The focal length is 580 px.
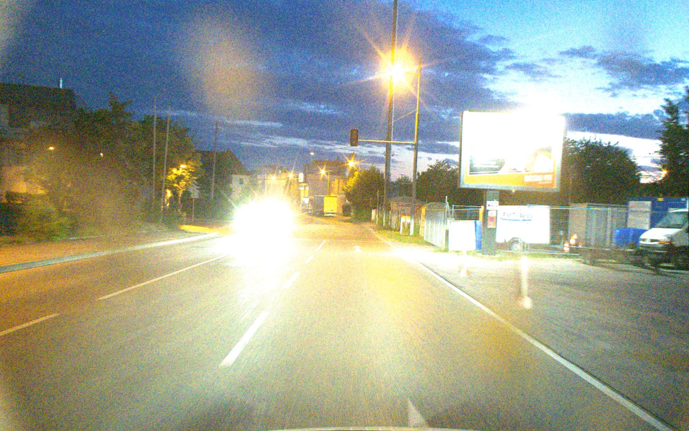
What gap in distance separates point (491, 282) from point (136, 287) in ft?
26.6

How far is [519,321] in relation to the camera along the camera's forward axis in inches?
348

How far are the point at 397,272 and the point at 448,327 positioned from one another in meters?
7.62

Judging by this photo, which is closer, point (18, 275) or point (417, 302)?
point (417, 302)

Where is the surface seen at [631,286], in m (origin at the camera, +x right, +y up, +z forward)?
(6.92, -1.75, 14.26)

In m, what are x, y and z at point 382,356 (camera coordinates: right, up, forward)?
(0.35, -1.48, 6.20)

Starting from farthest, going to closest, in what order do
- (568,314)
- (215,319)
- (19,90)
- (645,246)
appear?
(19,90), (645,246), (568,314), (215,319)

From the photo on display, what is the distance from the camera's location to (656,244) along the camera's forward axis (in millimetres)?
20558

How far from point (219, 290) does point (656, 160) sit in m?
27.3

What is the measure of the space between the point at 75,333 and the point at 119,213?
854 inches

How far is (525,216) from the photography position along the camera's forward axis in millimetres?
25100

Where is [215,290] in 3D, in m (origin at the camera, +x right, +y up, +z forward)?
(-2.64, -1.46, 11.31)

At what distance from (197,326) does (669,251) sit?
54.0ft

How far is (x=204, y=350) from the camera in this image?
21.2 ft

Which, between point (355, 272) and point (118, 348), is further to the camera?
point (355, 272)

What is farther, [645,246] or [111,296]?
[645,246]

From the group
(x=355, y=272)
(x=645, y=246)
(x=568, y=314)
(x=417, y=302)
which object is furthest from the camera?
(x=645, y=246)

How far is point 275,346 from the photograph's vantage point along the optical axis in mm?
6716

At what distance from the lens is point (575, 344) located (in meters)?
7.38

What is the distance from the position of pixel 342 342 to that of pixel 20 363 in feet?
11.3

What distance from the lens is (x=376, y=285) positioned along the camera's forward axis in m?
12.6

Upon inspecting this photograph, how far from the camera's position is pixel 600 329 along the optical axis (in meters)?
8.50

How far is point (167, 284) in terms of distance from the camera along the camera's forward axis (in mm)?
12017
